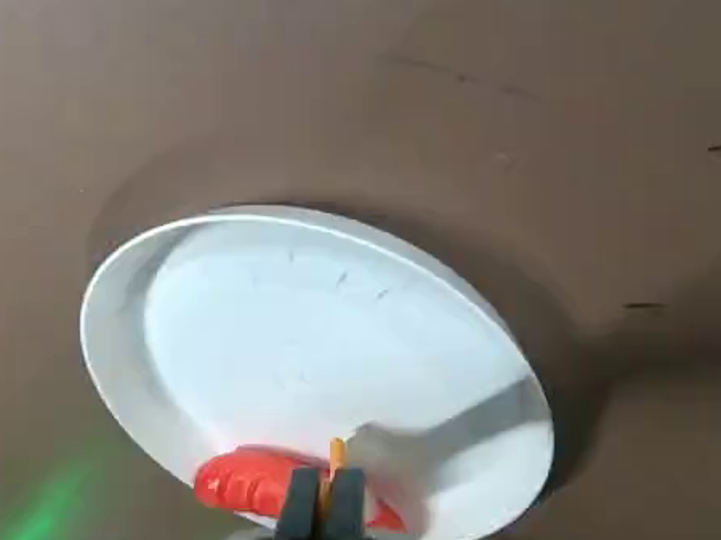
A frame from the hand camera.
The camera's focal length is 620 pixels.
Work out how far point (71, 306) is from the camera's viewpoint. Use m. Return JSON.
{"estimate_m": 0.265}

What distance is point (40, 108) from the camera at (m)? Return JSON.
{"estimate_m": 0.206}

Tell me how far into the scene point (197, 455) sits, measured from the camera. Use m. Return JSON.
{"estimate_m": 0.278}

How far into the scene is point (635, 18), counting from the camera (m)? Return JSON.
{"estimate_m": 0.145}

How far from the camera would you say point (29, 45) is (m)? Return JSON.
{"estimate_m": 0.193}

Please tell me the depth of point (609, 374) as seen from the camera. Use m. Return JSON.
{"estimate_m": 0.210}

